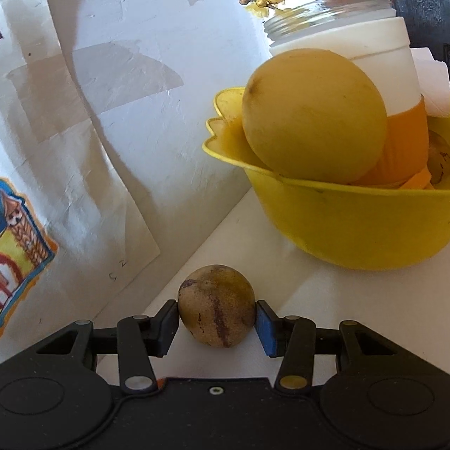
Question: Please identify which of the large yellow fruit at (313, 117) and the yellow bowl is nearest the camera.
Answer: large yellow fruit

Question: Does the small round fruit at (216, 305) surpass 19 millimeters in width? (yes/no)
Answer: yes

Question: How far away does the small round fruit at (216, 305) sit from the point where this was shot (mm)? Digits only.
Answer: 127

